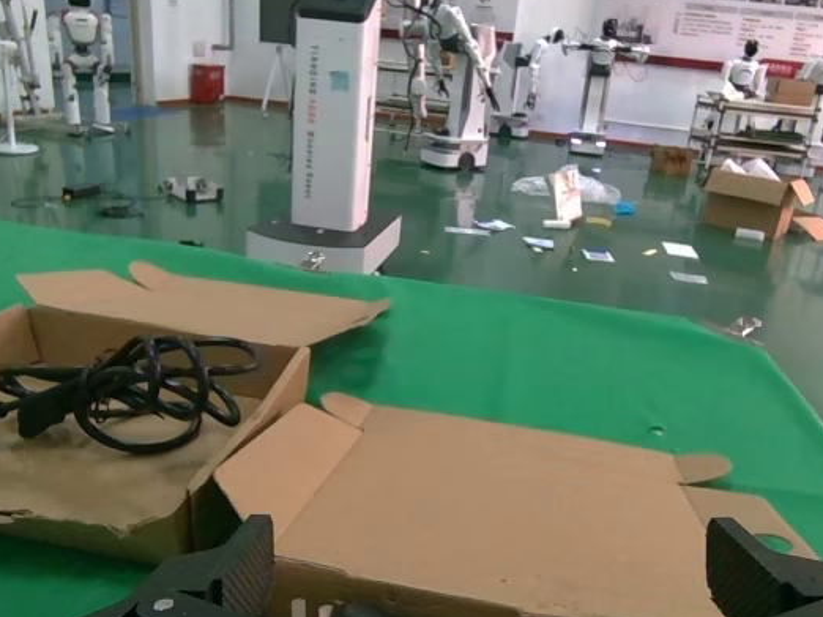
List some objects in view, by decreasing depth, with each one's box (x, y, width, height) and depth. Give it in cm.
white robot: [492, 27, 72, 112]; 676.8 cm
red trash bin: [191, 65, 34, 39]; 671.3 cm
white robot: [561, 19, 89, 137]; 669.8 cm
brown cardboard box: [651, 145, 46, 32]; 630.0 cm
white robot: [722, 39, 44, 60]; 607.3 cm
brown cardboard box: [766, 77, 51, 30]; 597.3 cm
clear plastic bag: [511, 175, 110, 30]; 491.2 cm

